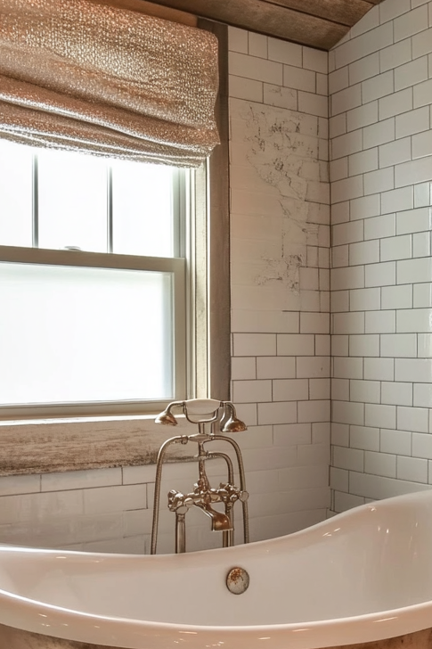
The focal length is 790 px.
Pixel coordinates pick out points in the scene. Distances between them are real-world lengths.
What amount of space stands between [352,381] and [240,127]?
1067 mm

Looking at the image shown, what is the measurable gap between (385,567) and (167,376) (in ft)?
3.54

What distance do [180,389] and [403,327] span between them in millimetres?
870

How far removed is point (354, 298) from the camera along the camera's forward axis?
3177 mm

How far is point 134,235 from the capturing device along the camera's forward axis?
3.00 meters

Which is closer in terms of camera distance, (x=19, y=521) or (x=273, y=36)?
(x=19, y=521)

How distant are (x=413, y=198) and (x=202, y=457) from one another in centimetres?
125

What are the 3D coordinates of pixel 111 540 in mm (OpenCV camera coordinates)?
(-360, 746, 2714)

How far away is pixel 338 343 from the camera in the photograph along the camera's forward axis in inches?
128

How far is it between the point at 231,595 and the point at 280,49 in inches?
83.2

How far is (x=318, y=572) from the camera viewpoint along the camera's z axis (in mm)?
2378

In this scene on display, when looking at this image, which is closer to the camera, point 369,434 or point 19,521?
point 19,521

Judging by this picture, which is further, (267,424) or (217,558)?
(267,424)

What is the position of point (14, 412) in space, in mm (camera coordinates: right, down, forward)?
(-668, 297, 2700)

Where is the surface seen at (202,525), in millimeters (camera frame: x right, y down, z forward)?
(-51, 745, 2897)

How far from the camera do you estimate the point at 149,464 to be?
9.18 feet

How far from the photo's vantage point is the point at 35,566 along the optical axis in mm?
2006

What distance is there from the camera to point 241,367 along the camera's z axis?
3.04 metres

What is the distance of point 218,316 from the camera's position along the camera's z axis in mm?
2991

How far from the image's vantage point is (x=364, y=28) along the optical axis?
3173 millimetres

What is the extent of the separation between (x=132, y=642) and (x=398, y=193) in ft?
6.76
